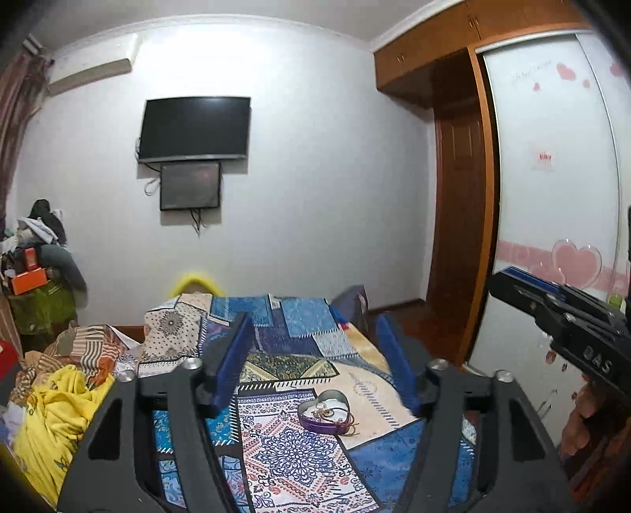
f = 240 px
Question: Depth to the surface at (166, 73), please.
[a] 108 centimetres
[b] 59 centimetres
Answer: a

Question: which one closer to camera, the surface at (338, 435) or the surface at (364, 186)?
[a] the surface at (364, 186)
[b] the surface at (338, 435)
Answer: b

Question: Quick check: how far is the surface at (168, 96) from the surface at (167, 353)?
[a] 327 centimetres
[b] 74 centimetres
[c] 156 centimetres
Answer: c

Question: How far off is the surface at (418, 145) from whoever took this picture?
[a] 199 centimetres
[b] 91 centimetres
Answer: a

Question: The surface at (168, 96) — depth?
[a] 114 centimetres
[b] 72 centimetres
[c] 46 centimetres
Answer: a

